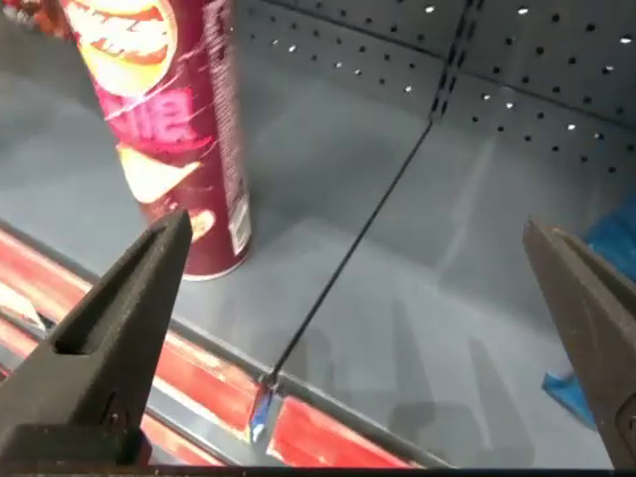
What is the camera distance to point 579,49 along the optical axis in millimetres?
312

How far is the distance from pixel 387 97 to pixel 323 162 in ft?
0.336

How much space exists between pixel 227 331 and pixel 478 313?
171 millimetres

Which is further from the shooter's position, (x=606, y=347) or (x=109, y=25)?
(x=109, y=25)

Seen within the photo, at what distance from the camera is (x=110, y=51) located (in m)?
0.166

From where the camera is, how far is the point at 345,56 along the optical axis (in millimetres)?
410

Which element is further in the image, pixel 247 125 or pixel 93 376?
pixel 247 125

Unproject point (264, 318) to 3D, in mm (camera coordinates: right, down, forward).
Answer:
(-34, 52, 282)

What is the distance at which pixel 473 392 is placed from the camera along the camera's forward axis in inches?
10.29

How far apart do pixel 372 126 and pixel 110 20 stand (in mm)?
289

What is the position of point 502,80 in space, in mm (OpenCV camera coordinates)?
(155, -132, 356)

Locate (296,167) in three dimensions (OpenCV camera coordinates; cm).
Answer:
(-1.9, -6.2, 38.0)

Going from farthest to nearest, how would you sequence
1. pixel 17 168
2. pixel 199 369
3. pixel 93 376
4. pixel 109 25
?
pixel 17 168, pixel 199 369, pixel 109 25, pixel 93 376

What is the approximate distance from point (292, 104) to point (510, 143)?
21.2cm

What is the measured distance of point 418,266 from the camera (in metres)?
0.319

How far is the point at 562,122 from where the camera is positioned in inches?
13.90

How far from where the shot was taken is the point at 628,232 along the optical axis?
11.31 inches

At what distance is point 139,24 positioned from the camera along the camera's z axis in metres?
0.158

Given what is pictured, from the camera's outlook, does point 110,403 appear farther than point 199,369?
No

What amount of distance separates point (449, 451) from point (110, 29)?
0.846 feet

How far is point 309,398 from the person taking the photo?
25.1 centimetres

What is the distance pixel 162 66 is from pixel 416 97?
291 millimetres

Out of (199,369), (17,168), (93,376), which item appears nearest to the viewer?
(93,376)
